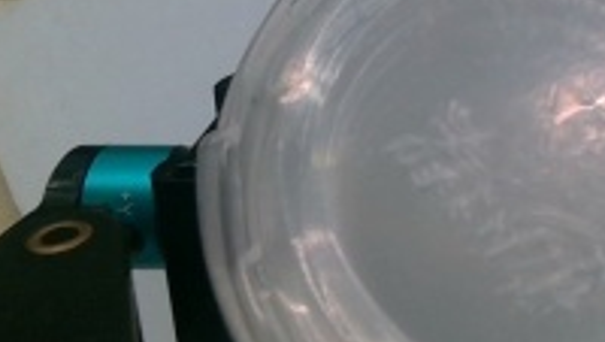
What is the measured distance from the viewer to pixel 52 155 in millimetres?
249

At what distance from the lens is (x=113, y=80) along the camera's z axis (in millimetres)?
255

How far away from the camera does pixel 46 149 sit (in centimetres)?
25.0

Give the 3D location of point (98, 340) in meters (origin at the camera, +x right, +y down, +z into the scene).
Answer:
(-0.017, 0.014, 0.062)

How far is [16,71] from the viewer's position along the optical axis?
0.857ft

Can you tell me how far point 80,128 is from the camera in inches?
9.87

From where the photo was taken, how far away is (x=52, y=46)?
0.262 meters

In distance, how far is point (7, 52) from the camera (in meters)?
0.264

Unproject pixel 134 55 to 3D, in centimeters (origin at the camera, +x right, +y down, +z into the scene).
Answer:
(-6.1, -4.4, 25.7)

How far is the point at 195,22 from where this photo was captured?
25.7 cm

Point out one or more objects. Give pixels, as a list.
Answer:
- clear round plastic lid [539, 195]
